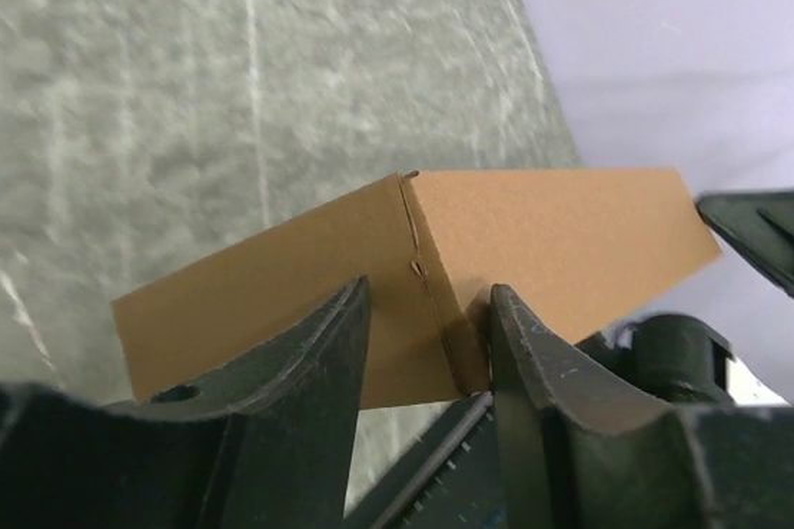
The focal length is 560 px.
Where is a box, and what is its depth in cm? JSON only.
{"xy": [590, 245], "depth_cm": 20.8}
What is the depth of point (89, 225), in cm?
24.9
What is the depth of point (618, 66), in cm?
68.6
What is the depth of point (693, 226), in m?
0.32
